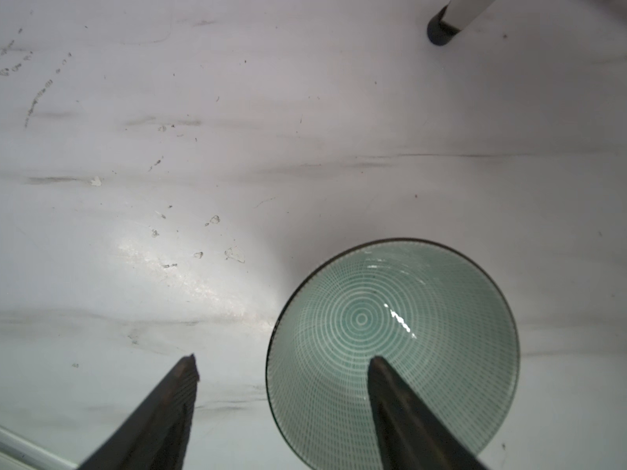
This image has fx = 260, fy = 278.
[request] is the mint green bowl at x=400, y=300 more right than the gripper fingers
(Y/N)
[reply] Y
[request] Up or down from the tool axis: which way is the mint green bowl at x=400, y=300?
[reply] down
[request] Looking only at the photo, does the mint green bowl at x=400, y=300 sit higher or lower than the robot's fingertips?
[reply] higher
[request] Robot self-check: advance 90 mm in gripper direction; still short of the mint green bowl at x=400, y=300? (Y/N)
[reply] N
